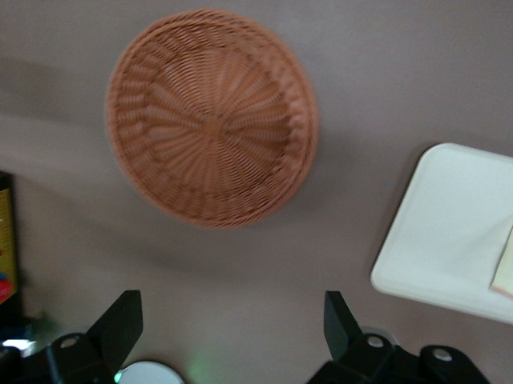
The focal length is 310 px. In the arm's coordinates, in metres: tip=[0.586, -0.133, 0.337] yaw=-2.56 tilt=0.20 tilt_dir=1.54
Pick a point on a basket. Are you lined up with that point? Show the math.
Basket: pixel (212, 120)
Where the gripper would land: (274, 160)
Offset right in the image ≈ -0.091 m
Offset up in the image ≈ 0.060 m
Image right, in the arm's axes = (cos(yaw), sin(yaw)) = (cos(-2.56), sin(-2.56)) = (-0.836, -0.549)
Image up, in the arm's axes = (-sin(yaw), cos(yaw)) = (0.549, -0.836)
Move = offset right × image right + offset up × image up = -0.091 × (-0.836, -0.549) + 0.060 × (0.549, -0.836) = (0.109, 0.000) m
New position = tip + move = (0.586, -0.133) + (0.109, 0.000) = (0.695, -0.133) m
Distance to move = √(0.109² + 0.000²) = 0.109 m
Lined up (within 0.02 m)? 0.109 ≥ 0.02, so no
